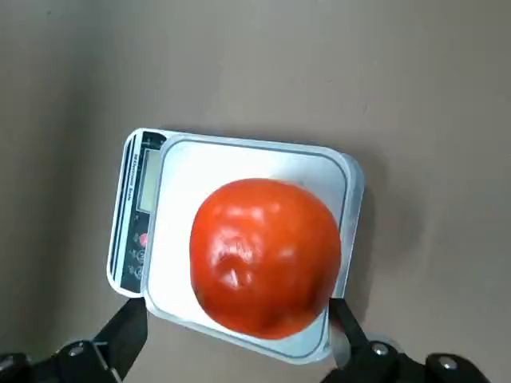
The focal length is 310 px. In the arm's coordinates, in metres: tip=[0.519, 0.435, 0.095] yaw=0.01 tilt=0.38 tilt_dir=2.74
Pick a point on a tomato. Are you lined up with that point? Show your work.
Tomato: pixel (265, 241)
Spot straight below the gripper: (239, 301)
Gap right in the picture: about 0.016 m
Gap up in the picture: about 0.031 m
Picture right, in the arm's axes = (cos(yaw), sin(yaw)) = (cos(0.01), sin(0.01)) = (1.000, 0.010)
Picture up, in the arm's axes = (-sin(yaw), cos(yaw)) = (-0.010, 1.000)
Move = gap right * picture right + gap up * picture up = 0.016 * (1.000, 0.010) + 0.031 * (-0.010, 1.000) = (0.016, 0.031) m
Target = tip + move = (0.519, 0.435) + (0.016, 0.031) = (0.535, 0.466) m
Distance to move = sqrt(0.016^2 + 0.031^2) = 0.035 m
Lined up (within 0.02 m)? 0.035 >= 0.02, so no
